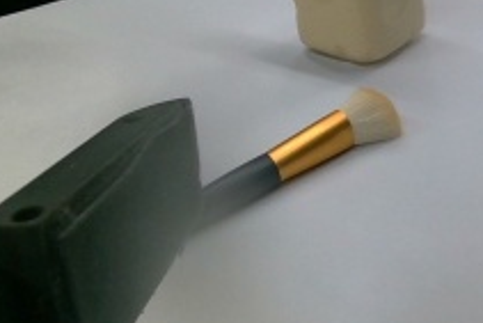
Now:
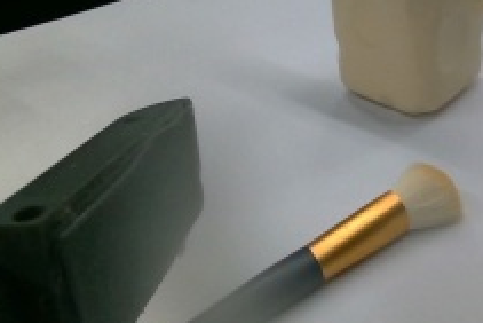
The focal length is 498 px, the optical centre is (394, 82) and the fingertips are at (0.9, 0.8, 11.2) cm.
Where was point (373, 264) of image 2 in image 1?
[322, 170]
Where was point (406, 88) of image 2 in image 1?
[354, 37]
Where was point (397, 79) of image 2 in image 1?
[346, 30]
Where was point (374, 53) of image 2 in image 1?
[325, 8]
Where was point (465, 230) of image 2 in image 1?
[404, 145]
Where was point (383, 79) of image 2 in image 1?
[334, 31]
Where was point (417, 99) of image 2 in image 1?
[365, 48]
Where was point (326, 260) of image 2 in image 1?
[283, 163]
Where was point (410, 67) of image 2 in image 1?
[357, 17]
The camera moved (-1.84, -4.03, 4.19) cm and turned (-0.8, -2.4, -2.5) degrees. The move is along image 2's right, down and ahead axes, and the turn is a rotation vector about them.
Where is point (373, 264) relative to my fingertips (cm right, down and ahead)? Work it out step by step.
Match in image 1: (322, 170)
Lens distortion: small
Without the rotation = (322, 170) rotated by (0.8, 2.4, 2.5) degrees = (340, 160)
Parallax in y = 160 - 264 = -104 px
Pixels from centre = 160 - 82 = 78 px
Depth = (focal length * move down - pixels from centre * move ahead) / parallax = (498 * (-4.03) - 78 * 4.19) / (-104) = (-2006.94 - 326.82) / (-104) = -2333.76 / (-104) = 22.4 cm
Right of the camera = (x - centre x) * depth / focal length = (373 - 394) * 22.4 / 498 = -0.9 cm
Down from the camera = (y - centre y) * depth / focal length = (264 - 82) * 22.4 / 498 = 8.2 cm
From the fingertips = (right, down, depth) - fingertips = (-0.9, 8.2, 22.4) - (0.9, 0.8, 11.2) = (-1.8, 7.4, 11.2) cm
Between the fingers? no
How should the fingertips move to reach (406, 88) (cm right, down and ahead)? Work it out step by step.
Match in image 1: (354, 37)
Lens distortion: small
Without the rotation = (354, 37) rotated by (0.8, 2.4, 2.5) degrees = (377, 29)
Parallax in y = 29 - 88 = -59 px
Pixels from centre = 29 - 82 = -53 px
Depth = (focal length * move down - pixels from centre * move ahead) / parallax = (498 * (-4.03) - (-53) * 4.19) / (-59) = (-2006.94 - (-222.07)) / (-59) = -1784.87 / (-59) = 30.3 cm
Right of the camera = (x - centre x) * depth / focal length = (406 - 394) * 30.3 / 498 = 0.7 cm
Down from the camera = (y - centre y) * depth / focal length = (88 - 82) * 30.3 / 498 = 0.4 cm
From the fingertips = (right, down, depth) - fingertips = (0.7, 0.4, 30.3) - (0.9, 0.8, 11.2) = (-0.2, -0.4, 19.1) cm
Between the fingers? no
